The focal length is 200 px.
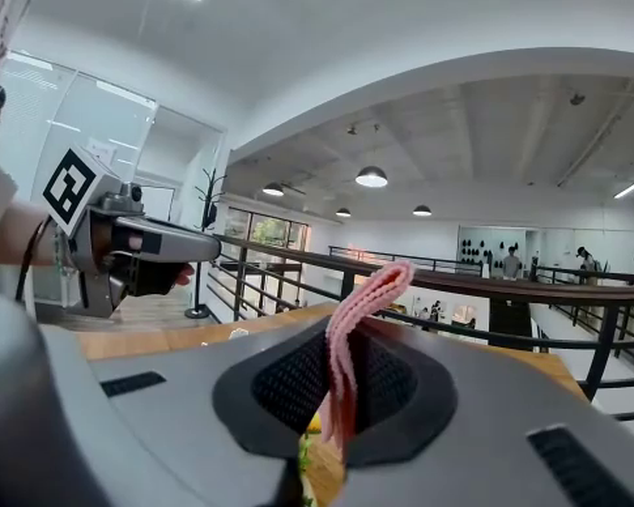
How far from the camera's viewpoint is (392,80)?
852mm

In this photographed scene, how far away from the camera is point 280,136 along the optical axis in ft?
5.95

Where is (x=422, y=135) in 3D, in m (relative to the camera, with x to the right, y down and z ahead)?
(2.115, -2.365, 3.185)

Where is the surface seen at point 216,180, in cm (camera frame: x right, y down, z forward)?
(-119.6, -80.9, 212.0)

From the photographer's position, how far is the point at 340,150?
14.486 feet

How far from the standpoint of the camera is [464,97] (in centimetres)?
194.1

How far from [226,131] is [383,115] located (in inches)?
105.51

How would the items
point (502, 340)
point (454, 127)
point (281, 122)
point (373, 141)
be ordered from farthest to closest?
point (373, 141) → point (454, 127) → point (281, 122) → point (502, 340)

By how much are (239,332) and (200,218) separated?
208.1cm

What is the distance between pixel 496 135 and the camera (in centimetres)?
242.5

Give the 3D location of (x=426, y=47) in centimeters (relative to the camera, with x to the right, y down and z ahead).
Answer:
(60.9, -118.5, 66.3)

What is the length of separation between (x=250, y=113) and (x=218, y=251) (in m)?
2.94

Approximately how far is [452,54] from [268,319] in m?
1.54

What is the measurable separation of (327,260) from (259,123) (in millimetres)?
1846

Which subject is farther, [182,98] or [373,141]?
[373,141]

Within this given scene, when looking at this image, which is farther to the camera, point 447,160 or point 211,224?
point 447,160

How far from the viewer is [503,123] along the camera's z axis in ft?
6.78

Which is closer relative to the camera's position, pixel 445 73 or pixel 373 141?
pixel 445 73

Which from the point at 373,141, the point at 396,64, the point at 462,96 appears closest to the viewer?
the point at 396,64

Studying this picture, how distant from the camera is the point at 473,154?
10.748 ft

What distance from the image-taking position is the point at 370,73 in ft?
3.07

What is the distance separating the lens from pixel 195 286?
2.24 m

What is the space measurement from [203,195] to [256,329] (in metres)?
2.16
